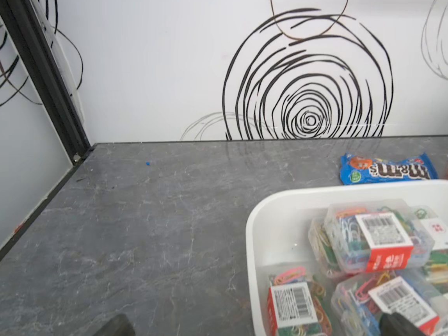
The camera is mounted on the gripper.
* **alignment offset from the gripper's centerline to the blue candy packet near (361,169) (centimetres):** right 15.0, down 7.1
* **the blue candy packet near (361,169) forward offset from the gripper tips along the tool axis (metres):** 0.273
